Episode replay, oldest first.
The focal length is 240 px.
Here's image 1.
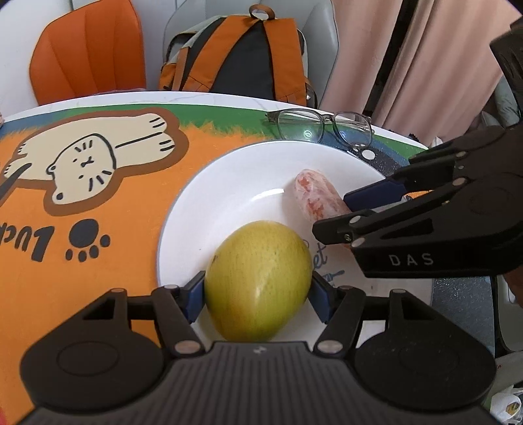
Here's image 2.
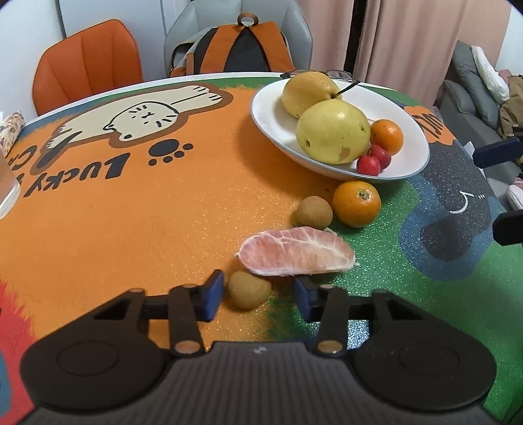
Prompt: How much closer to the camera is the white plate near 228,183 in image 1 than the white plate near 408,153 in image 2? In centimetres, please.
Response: 3.7

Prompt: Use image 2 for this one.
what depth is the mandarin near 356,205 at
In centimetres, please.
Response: 17.2

